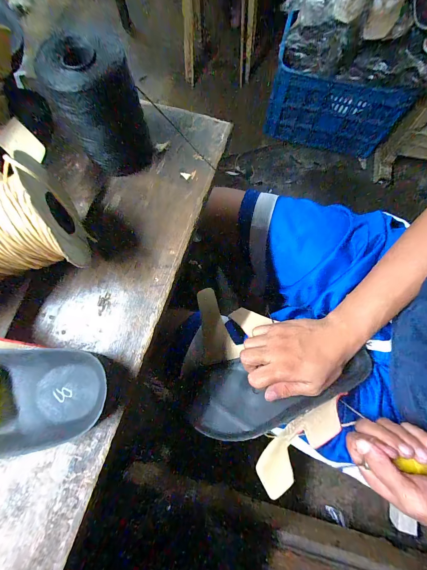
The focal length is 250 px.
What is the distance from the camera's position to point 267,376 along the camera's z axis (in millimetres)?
308

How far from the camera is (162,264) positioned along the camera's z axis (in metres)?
0.266

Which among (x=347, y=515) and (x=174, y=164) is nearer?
(x=174, y=164)

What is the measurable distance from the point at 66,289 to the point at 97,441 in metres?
0.150

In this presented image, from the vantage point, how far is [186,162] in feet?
0.994

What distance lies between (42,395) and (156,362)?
0.571 ft

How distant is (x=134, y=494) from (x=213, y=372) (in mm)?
576

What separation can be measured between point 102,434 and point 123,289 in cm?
13.4

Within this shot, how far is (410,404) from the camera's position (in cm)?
30.5

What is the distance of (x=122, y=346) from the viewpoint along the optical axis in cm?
24.2

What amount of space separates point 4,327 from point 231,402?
0.276m

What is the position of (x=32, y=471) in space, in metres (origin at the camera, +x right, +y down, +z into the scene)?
(-0.156, 0.161, 0.213)

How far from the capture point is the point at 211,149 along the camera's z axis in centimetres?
30.7

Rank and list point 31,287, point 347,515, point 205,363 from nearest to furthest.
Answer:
point 31,287 < point 205,363 < point 347,515

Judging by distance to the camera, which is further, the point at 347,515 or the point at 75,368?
the point at 347,515

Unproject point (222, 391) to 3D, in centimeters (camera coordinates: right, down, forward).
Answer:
(1.2, 15.0, 34.9)

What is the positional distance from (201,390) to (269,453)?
0.116 meters

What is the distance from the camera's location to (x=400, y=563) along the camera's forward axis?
61.1cm

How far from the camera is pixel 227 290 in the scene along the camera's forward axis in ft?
1.544

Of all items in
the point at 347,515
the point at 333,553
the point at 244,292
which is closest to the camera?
the point at 244,292

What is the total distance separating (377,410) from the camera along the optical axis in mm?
312

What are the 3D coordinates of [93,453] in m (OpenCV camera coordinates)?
(-0.105, 0.148, 0.217)
